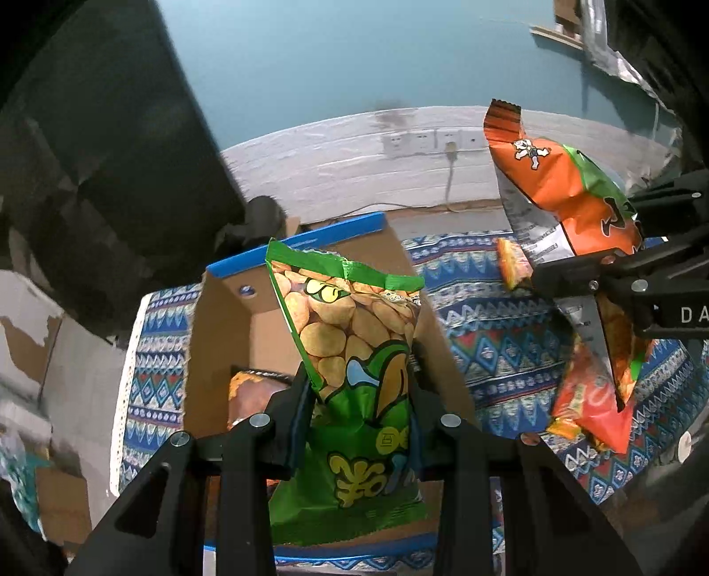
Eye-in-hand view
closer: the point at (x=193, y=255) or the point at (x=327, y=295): the point at (x=327, y=295)
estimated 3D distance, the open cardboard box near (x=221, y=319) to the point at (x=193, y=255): 41.7 cm
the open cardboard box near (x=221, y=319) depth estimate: 30.1 cm
